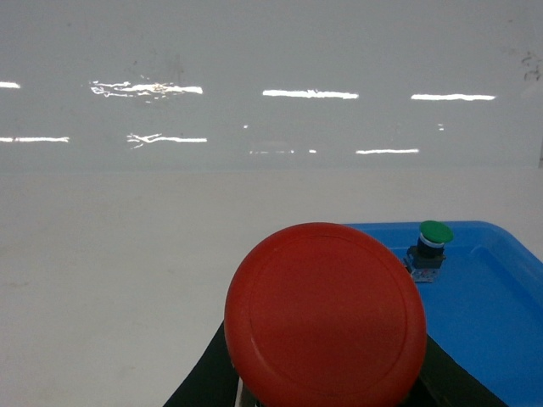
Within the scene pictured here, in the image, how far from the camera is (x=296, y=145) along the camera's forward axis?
653 millimetres

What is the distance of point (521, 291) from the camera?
0.44m

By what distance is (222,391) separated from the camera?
0.203 ft

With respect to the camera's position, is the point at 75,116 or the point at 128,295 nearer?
the point at 128,295

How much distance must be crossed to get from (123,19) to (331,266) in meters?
0.62

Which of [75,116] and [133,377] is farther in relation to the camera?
[75,116]

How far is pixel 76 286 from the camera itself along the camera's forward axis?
1.282 feet

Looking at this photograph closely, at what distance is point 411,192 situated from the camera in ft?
2.05

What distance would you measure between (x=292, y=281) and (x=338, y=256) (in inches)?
0.41

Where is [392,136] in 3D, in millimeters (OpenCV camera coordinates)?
(222, -156, 688)

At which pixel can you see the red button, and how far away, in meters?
[326, 318], 0.064 meters

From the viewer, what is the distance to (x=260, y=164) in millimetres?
649

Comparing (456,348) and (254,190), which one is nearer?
(456,348)

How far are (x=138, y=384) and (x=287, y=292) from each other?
1.003ft

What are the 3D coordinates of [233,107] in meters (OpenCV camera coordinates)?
(-0.084, -0.189, 0.609)

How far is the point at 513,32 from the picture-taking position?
693 millimetres

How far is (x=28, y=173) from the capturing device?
1.868 ft

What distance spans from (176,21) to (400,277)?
0.61 meters
